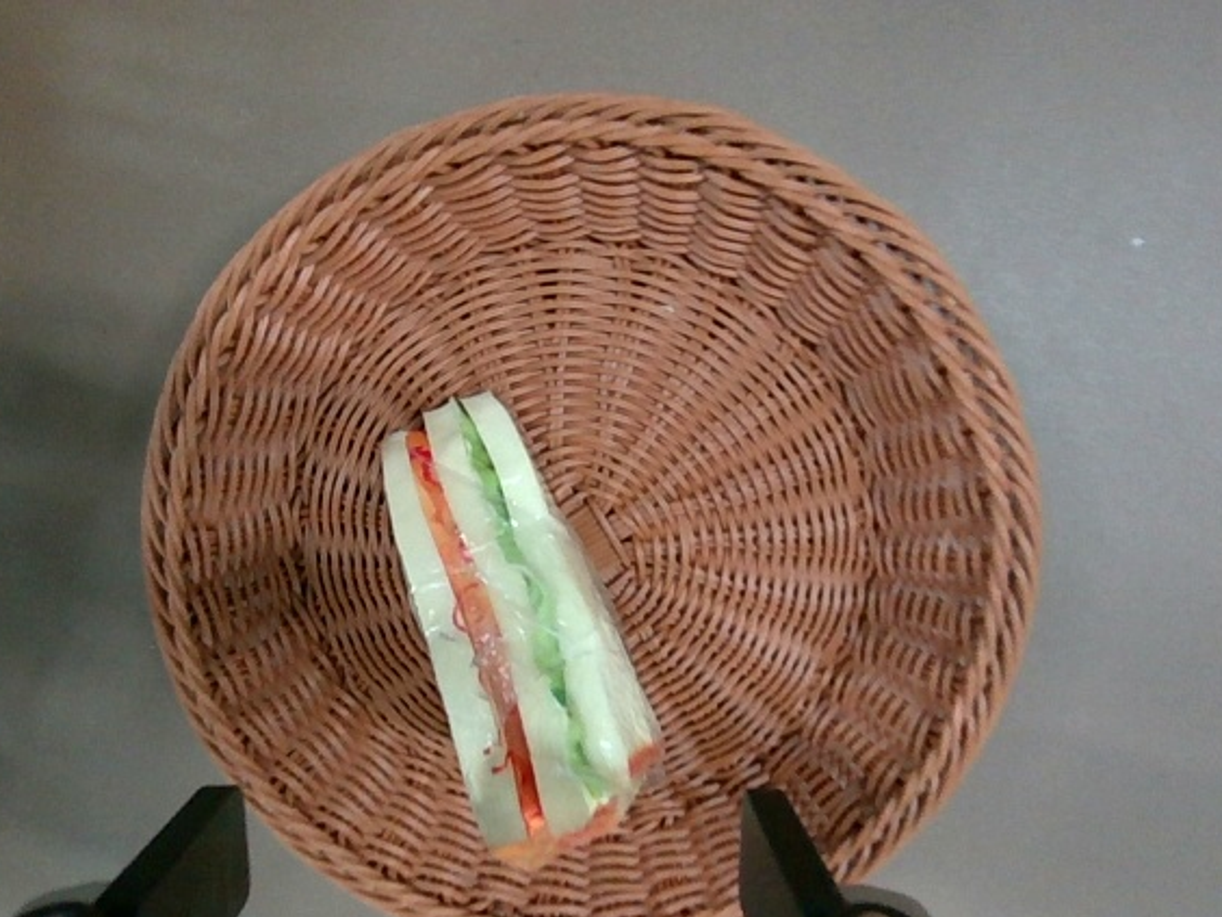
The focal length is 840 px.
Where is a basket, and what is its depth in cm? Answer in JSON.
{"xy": [841, 391], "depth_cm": 29.6}
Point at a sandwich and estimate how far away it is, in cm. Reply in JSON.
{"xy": [516, 640], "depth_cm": 23.8}
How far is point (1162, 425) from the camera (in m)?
0.30
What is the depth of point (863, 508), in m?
0.30
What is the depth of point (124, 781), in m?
0.37
